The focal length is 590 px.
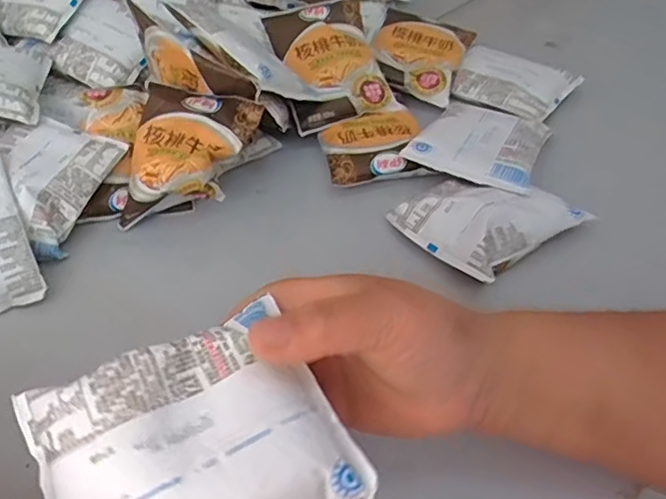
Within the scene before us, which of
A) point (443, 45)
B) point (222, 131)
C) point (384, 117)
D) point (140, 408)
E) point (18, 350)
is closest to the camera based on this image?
point (140, 408)

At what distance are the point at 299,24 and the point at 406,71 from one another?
0.385 ft

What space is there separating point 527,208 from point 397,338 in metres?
0.234

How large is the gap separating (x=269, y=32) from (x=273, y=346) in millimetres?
396

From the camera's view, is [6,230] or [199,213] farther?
[199,213]

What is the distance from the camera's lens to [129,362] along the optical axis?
0.240 metres

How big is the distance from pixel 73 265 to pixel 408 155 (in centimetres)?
27.7

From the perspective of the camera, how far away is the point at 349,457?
249 millimetres

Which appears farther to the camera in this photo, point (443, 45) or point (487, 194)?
point (443, 45)

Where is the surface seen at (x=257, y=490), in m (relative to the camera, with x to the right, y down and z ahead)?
(-0.029, 0.091, 0.229)

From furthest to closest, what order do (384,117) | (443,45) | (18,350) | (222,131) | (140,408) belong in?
(443,45), (384,117), (222,131), (18,350), (140,408)

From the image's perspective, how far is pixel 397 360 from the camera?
10.21 inches

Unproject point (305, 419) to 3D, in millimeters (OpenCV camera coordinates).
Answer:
(-12, 69, 245)

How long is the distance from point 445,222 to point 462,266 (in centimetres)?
3.6

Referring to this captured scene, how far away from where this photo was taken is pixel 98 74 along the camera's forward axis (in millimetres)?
501

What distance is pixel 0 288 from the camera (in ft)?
1.261

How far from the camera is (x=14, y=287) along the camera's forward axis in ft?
1.270

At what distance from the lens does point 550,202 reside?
0.463 metres

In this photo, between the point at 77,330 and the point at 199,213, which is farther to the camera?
the point at 199,213

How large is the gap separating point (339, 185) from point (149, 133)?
6.17 inches

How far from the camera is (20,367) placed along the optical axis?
386 mm

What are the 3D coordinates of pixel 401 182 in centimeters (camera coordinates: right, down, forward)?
(5.6, -5.6, 49.2)

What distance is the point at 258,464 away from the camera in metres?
0.232
